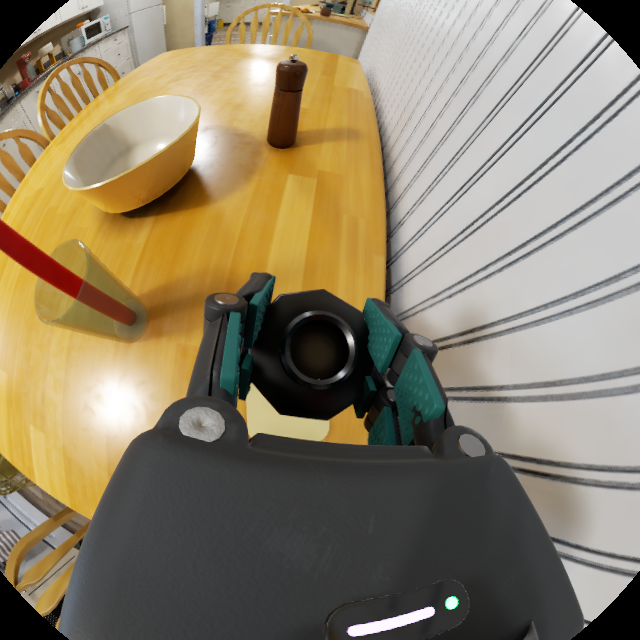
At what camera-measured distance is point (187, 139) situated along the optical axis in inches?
8.75

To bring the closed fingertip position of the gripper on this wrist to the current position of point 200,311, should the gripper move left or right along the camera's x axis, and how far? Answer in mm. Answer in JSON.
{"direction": "left", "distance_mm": 141}

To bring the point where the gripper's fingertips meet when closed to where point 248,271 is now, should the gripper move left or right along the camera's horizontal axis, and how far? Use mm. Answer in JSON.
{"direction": "left", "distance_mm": 87}

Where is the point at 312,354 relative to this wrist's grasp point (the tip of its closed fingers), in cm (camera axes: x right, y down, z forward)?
(0.0, 0.6, -1.6)

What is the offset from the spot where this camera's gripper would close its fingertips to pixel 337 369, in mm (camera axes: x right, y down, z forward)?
(12, 13, -17)

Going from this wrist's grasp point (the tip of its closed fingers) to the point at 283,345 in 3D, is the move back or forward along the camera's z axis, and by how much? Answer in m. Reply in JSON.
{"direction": "back", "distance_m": 0.029}

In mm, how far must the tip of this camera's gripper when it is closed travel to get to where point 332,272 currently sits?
206

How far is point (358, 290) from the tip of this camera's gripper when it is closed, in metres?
0.207

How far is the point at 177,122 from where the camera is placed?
271mm

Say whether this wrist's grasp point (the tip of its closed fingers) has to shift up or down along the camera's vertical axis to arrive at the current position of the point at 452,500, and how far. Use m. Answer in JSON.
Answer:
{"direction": "down", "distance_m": 0.019}

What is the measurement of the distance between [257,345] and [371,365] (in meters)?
0.057

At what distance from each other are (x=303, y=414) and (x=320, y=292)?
61mm

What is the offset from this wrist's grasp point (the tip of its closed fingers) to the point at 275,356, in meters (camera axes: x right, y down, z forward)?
(-0.017, 0.006, -0.018)

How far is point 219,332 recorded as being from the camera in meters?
0.064

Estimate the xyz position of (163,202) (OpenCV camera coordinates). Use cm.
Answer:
(-24.3, -18.2, 29.5)

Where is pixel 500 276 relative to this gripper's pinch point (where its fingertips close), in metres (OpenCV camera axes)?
(0.147, -0.045, 0.027)

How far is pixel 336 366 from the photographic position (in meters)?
0.113

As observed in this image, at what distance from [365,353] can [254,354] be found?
5.4 cm

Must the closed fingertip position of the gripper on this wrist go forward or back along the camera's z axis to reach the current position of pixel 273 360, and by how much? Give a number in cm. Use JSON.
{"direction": "back", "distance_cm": 1.8}

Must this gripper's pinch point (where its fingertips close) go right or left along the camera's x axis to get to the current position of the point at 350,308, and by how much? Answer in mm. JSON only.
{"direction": "right", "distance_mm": 20}
